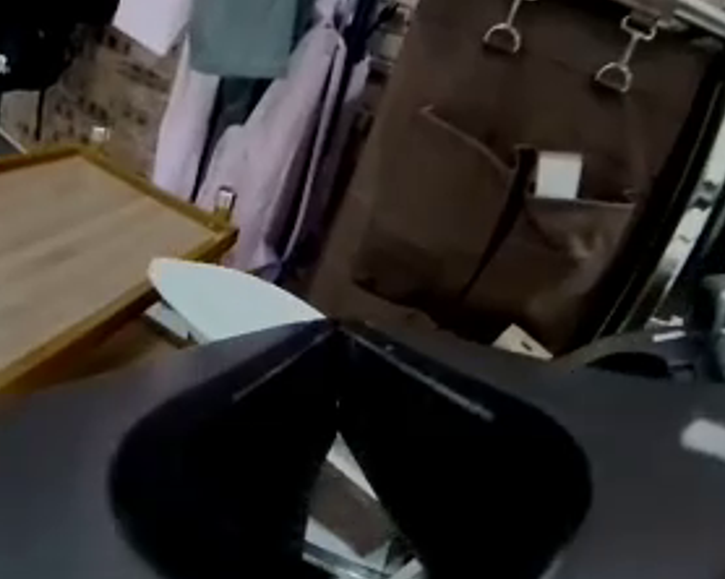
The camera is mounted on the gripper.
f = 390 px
Prompt: How far does the spot at pixel (585, 303) lie from the point of view of this shot?
Response: 383 mm.

Prompt: Quick one: depth of the spot at pixel (275, 204)?
Response: 550 mm.

Prompt: Could you estimate how much farther the spot at pixel (379, 76) is from the camera than the spot at pixel (535, 342)?
Response: 373 mm.

